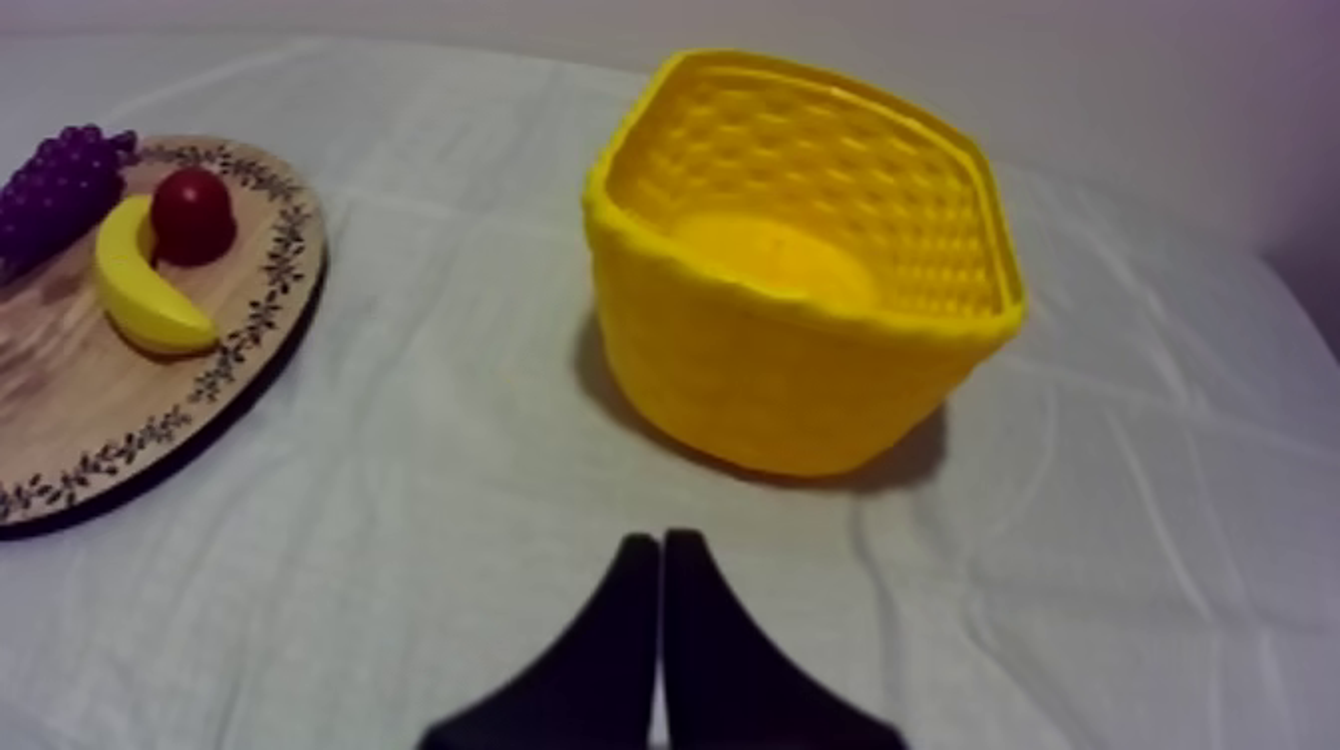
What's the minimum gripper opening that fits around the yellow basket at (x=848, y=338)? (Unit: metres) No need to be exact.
0.16 m

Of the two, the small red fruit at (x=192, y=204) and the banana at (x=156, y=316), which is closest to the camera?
The banana

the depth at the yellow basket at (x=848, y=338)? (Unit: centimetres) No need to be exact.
26 cm

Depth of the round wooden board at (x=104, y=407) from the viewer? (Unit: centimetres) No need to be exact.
28 cm

